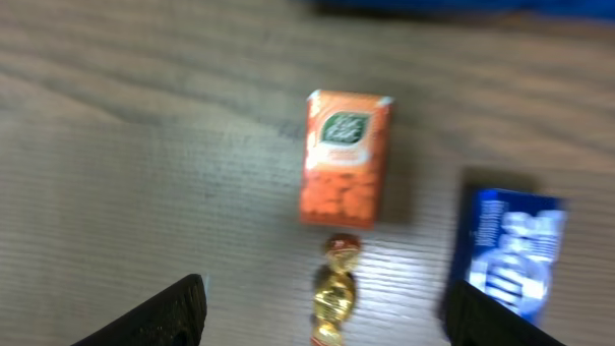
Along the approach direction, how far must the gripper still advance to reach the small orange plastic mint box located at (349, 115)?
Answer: 0.082 m or so.
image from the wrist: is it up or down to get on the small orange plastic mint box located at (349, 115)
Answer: It's up.
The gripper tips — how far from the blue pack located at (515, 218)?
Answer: The gap is 0.111 m.
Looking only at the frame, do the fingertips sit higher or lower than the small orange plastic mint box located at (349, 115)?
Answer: In the frame, the fingertips appear lower than the small orange plastic mint box located at (349, 115).
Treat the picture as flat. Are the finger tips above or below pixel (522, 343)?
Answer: The finger tips appear above pixel (522, 343) in the picture.
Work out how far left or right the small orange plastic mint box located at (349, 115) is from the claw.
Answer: Close to 0.009 m to the right.
